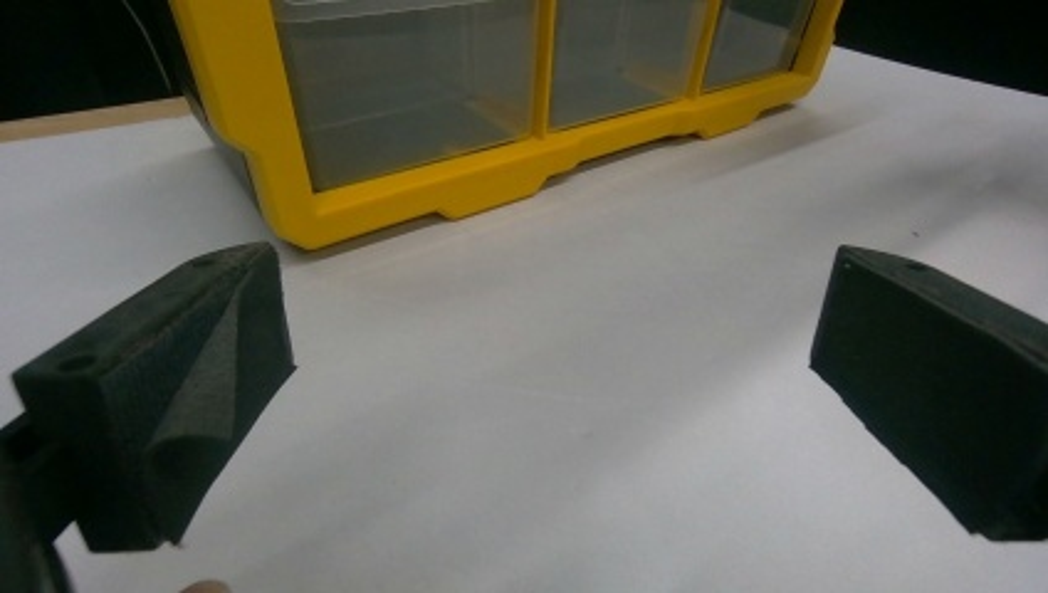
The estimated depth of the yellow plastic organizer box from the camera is 20.9 cm.
